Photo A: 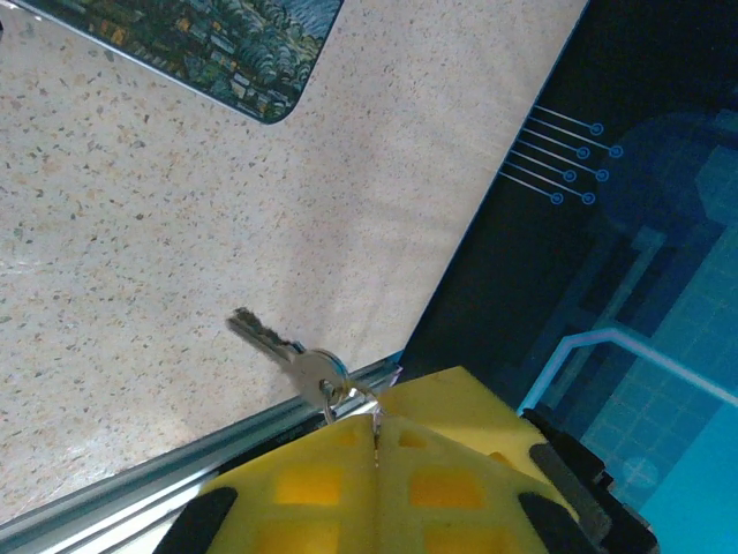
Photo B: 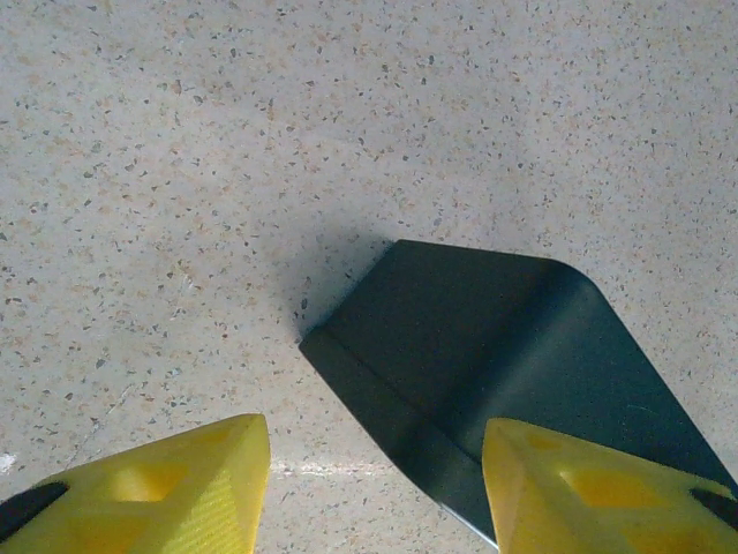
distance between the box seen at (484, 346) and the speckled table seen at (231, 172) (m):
0.140
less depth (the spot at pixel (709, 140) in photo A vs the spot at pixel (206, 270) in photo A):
spot at pixel (206, 270) in photo A
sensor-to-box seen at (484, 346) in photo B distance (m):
0.130
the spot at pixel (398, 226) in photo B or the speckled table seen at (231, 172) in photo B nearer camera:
speckled table seen at (231, 172) in photo B
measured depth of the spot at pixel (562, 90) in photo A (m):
0.665
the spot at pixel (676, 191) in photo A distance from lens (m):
0.603
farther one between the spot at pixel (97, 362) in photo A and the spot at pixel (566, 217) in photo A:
spot at pixel (566, 217) in photo A
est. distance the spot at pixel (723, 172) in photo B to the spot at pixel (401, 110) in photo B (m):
0.263
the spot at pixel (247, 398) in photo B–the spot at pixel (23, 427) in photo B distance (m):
0.094
